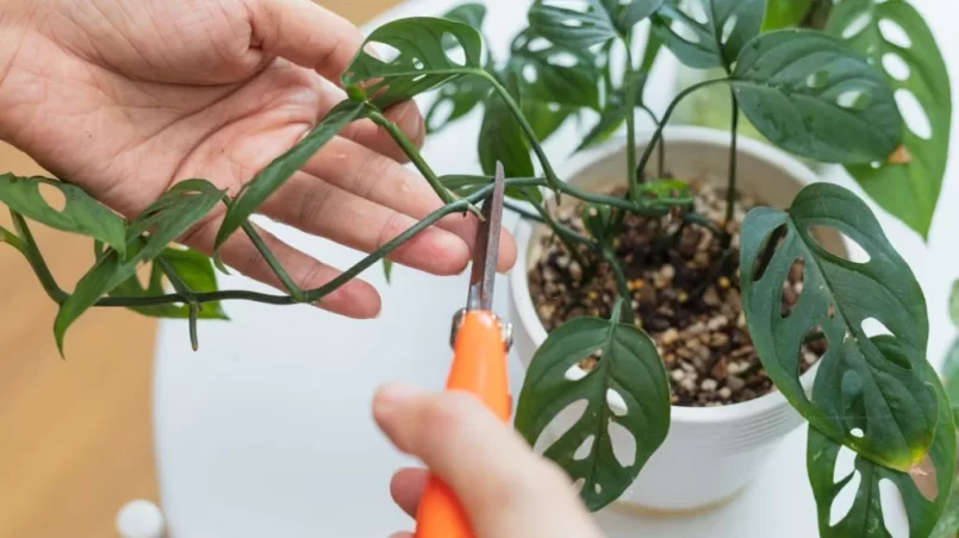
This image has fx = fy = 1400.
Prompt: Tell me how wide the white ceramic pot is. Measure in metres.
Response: 0.145 m.

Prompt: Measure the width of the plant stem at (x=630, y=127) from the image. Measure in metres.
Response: 0.004 m.

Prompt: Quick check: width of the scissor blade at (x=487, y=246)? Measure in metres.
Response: 0.008 m.

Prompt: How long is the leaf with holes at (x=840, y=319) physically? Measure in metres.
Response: 0.106 m.

